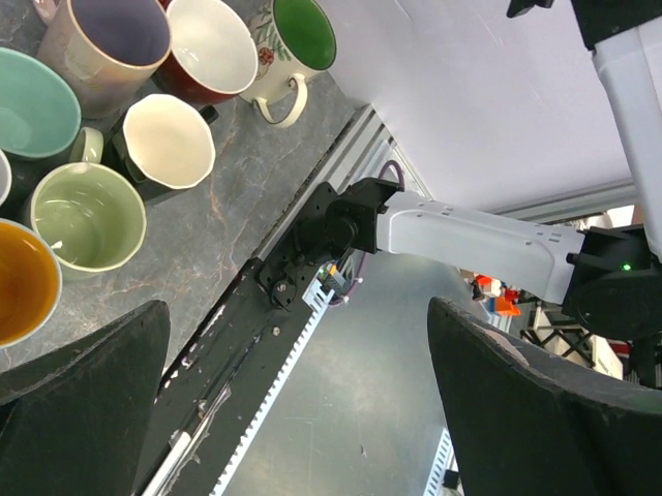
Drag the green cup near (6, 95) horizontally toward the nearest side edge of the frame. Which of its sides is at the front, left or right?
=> left
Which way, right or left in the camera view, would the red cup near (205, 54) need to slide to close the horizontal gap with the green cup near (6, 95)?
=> left
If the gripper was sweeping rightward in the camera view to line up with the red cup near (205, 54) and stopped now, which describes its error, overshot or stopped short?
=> overshot
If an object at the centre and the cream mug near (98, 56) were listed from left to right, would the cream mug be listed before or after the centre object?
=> before
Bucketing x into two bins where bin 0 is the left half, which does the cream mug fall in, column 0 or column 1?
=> column 0
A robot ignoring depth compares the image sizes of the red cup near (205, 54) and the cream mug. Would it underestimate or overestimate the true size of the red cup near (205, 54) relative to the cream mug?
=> underestimate
